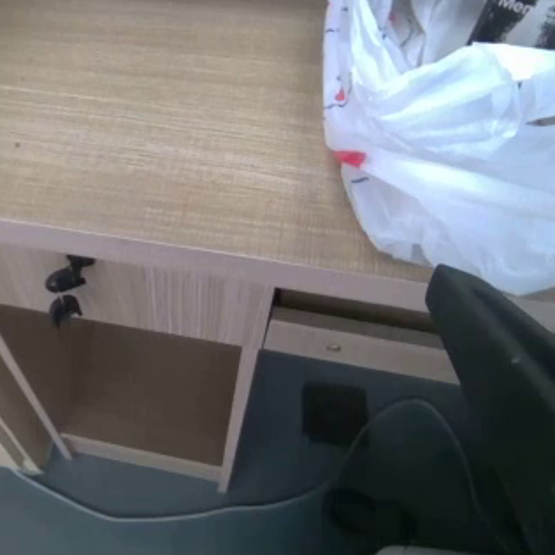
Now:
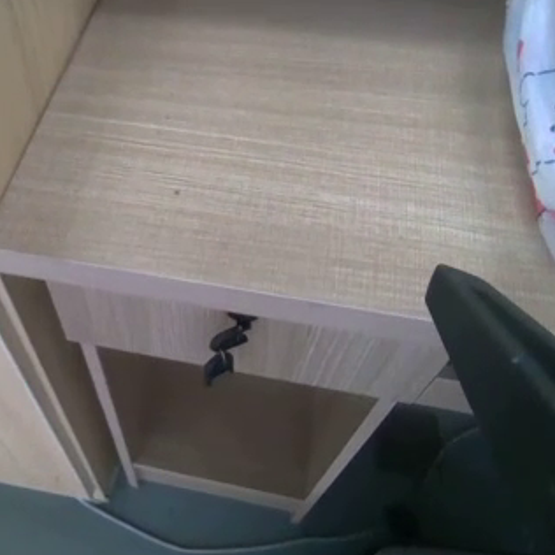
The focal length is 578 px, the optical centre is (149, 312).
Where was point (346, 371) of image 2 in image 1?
[192, 315]
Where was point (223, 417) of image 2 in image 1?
[150, 388]
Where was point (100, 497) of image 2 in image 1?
[34, 469]
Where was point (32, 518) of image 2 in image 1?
out of view
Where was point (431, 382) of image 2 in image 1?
[267, 324]
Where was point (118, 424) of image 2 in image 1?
[30, 387]
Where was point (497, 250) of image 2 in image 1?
[300, 192]
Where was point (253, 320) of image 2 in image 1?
[92, 263]
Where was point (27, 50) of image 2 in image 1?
out of view
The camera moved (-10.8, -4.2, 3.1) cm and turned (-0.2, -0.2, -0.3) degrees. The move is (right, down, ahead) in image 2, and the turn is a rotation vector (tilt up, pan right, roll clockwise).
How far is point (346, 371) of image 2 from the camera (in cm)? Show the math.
Match in image 1: (192, 315)
Lens distortion: small
With the camera's turn undone = (192, 315) rotated by (0.2, 0.2, 0.3) degrees = (194, 313)
Shift in x = 194 - 346 = -152 px
Pixels from centre = 194 - 149 = 45 px
Depth = (focal length * move right - pixels from centre * move ahead) / shift = (578 * (-10.8) - 45 * 3.1) / (-152) = (-6242.4 - 139.5) / (-152) = -6381.9 / (-152) = 42.0 cm
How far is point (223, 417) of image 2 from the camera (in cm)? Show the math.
Match in image 1: (150, 388)
Lens distortion: small
With the camera's turn undone = (150, 388) rotated by (0.2, 0.2, 0.3) degrees = (152, 386)
Shift in x = 152 - 223 = -71 px
Pixels from centre = 152 - 149 = 3 px
Depth = (focal length * move right - pixels from centre * move ahead) / shift = (578 * (-10.8) - 3 * 3.1) / (-71) = (-6242.4 - 9.3) / (-71) = -6251.7 / (-71) = 88.1 cm
